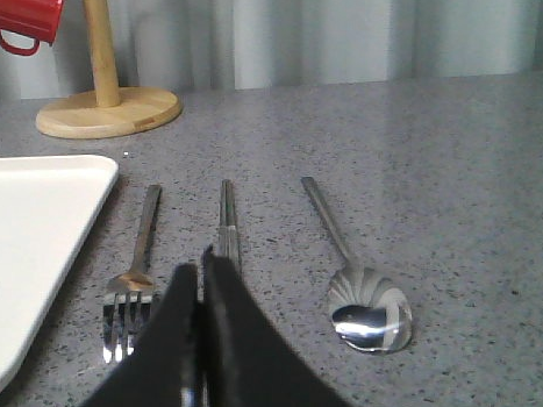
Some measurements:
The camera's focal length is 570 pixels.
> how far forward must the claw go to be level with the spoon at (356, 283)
0.142 meters
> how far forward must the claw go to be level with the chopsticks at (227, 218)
0.230 meters
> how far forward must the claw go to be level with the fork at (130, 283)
0.142 meters
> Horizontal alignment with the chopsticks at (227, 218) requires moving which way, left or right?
right
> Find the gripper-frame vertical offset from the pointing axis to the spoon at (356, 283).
down by 0.090 meters
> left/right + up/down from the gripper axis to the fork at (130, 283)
left by 0.035 meters; down by 0.090 meters
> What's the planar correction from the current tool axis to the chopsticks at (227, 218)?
right by 0.017 meters; down by 0.101 meters
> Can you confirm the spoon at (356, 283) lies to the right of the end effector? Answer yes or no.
yes
